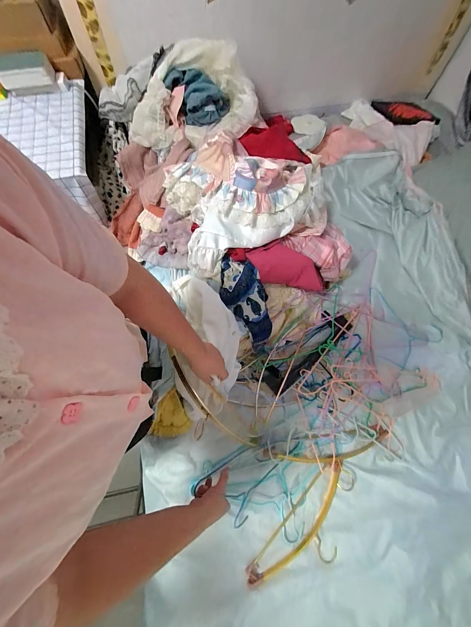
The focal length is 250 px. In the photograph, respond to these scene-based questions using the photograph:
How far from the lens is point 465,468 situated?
0.688 meters

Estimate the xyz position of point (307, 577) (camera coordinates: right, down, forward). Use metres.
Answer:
(0.173, 0.635, 0.608)

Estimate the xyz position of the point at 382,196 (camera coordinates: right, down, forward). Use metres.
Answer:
(0.566, -0.452, 0.975)

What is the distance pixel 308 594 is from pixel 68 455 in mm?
713

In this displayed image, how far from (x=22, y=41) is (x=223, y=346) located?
1065 millimetres

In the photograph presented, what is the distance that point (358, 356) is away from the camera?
2.538 ft

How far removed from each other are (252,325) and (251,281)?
0.424ft

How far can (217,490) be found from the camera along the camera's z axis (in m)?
0.473

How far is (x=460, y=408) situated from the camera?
72.2 cm

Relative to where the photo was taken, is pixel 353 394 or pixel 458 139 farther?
pixel 458 139

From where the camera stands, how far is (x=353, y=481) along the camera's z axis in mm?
669

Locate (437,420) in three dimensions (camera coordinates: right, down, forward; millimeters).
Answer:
(583, 310, 730)

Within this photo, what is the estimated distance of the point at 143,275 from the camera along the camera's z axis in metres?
0.368

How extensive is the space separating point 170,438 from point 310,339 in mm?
525

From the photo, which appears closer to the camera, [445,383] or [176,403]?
[176,403]

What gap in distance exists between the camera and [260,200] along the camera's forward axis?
2.354 feet

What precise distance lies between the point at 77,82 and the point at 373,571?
1.616 m

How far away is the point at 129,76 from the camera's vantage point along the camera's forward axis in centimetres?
77.2

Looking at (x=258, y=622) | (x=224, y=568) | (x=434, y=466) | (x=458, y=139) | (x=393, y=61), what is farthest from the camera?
(x=393, y=61)

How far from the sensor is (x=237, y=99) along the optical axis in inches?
33.23

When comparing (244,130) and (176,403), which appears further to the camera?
(244,130)

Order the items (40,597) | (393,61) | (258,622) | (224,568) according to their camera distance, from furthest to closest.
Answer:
(393,61)
(224,568)
(258,622)
(40,597)

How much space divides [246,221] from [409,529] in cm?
88.5
